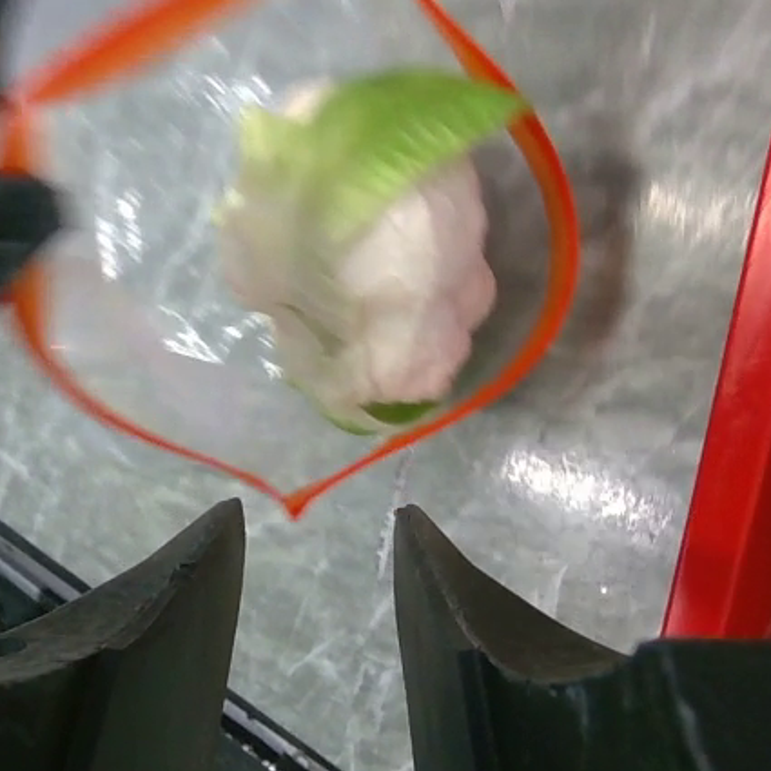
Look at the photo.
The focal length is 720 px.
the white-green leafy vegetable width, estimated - 8.3 cm.
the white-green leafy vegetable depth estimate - 19.0 cm.
